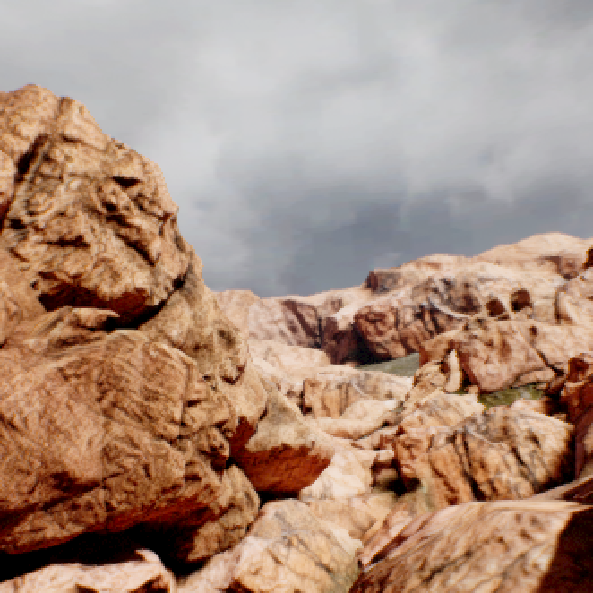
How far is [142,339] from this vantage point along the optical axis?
28597mm

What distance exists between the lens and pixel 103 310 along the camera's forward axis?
27.3 metres

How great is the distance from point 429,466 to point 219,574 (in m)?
16.6

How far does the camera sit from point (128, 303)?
29497 mm

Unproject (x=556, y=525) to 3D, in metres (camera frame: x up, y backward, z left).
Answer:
(-4.27, -10.07, -4.81)

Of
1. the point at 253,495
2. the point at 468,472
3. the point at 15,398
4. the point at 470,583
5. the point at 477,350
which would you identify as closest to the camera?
the point at 470,583

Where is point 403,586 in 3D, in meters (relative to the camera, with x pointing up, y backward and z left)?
(-6.13, -11.30, -2.27)

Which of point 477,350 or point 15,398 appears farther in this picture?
point 477,350

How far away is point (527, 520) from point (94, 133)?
29.3m

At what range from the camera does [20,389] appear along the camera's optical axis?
73.8 feet

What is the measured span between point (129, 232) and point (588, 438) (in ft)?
89.4

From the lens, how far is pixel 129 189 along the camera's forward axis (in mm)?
31391

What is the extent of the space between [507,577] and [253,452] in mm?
24079

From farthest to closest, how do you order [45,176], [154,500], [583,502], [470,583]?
[45,176], [154,500], [583,502], [470,583]

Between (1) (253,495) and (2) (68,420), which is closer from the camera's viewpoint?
(2) (68,420)

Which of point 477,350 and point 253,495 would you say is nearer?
point 253,495

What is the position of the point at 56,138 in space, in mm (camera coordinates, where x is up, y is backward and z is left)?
(7734, -30642, 12192)

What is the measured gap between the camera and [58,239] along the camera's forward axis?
94.3 ft

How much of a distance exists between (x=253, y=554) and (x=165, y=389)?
1061cm

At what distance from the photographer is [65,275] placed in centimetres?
2841

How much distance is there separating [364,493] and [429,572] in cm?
3125

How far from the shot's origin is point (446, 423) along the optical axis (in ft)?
153

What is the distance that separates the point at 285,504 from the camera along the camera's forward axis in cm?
3281
